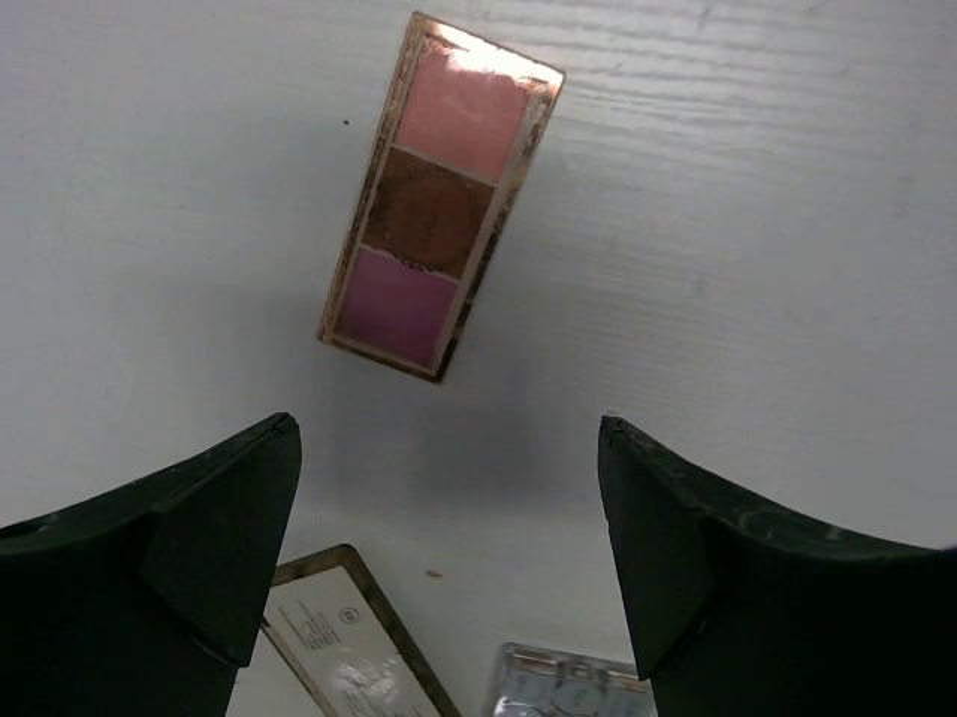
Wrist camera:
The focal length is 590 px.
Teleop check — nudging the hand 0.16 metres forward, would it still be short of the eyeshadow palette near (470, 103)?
No
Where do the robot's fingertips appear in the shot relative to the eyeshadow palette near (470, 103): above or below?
Below
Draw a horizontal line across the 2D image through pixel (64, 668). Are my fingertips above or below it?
Above
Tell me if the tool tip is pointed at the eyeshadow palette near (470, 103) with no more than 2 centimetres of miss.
No
